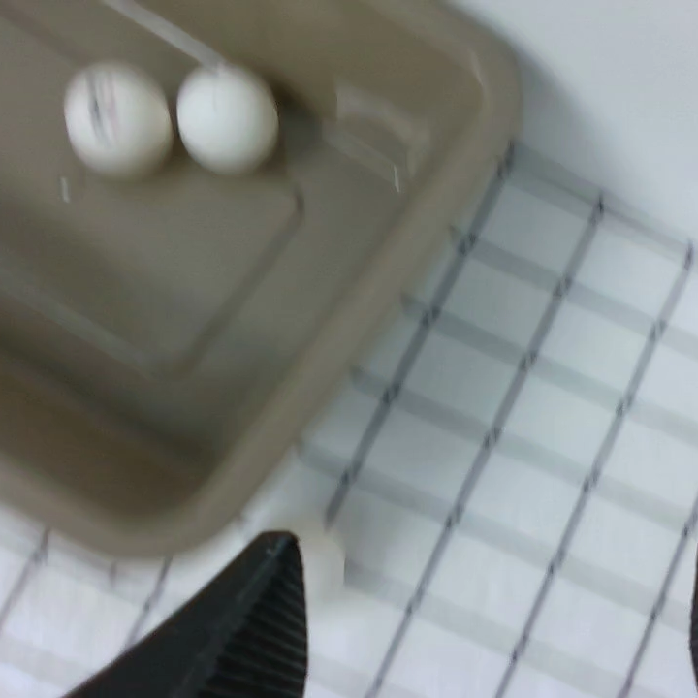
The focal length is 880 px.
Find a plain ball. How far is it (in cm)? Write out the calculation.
Location: (225, 100)
Edges: (227, 66), (227, 174)
Size in the image = 174 - 66 = 108 px
Actual size ~ 4.4 cm
Distance from the camera = focal length * actual size / size in the image = 880 * 4.4 / 108 = 35.9 cm
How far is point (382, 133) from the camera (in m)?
0.369
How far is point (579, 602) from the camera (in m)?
0.365
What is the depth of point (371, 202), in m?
0.381
